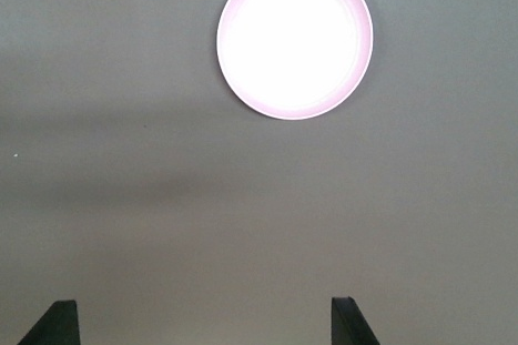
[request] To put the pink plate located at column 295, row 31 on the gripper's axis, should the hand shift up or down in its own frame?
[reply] To aim directly at the pink plate located at column 295, row 31, the end effector must shift, in its own frame, up.
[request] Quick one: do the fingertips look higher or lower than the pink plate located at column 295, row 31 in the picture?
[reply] In the picture, the fingertips appear lower than the pink plate located at column 295, row 31.
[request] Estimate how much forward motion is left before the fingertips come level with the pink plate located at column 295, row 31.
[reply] Moving straight along its axis, the tool tip reaches the level of the pink plate located at column 295, row 31 after 40.6 centimetres.
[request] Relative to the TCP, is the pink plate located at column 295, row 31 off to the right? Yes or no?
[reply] Yes
